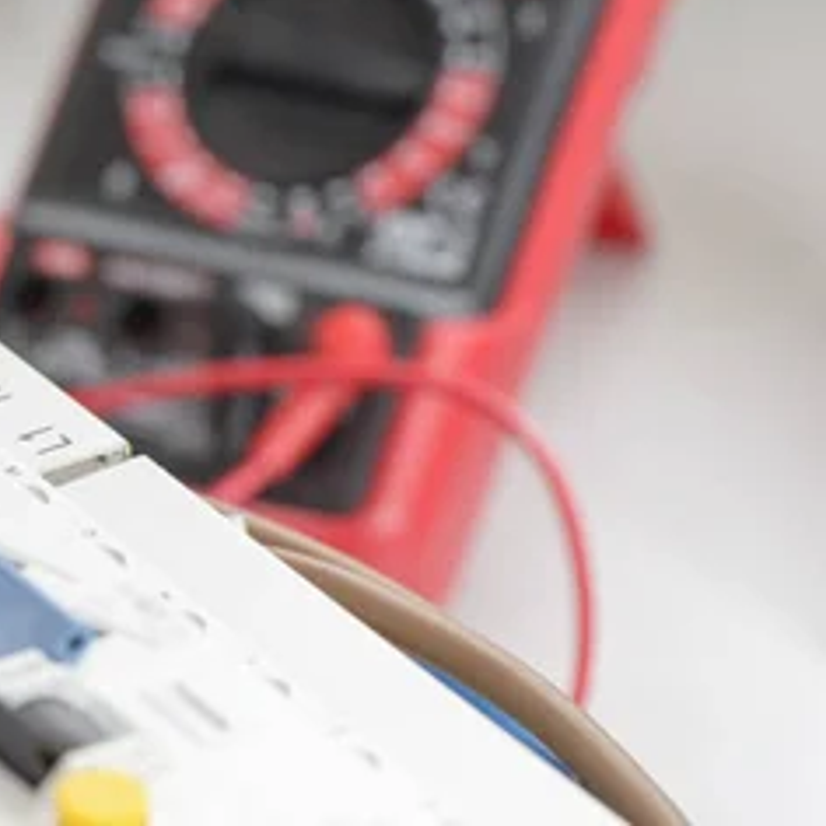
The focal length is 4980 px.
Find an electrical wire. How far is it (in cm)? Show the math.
Location: (397, 383)
Endpoints: (75, 390), (586, 537)
Span in the image = sqrt((586 - 75)**2 + (537 - 390)**2) = 532 px
True span ~ 9.1 cm
Depth = focal length * true span / span in the image = 4980 * 9.1 / 532 = 85.2 cm
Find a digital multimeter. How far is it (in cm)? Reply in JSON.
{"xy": [372, 22], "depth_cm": 92.6}
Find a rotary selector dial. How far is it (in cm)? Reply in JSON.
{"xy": [313, 64], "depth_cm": 92.4}
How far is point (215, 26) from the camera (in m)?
0.932
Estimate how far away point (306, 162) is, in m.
0.916
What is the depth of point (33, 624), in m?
0.608
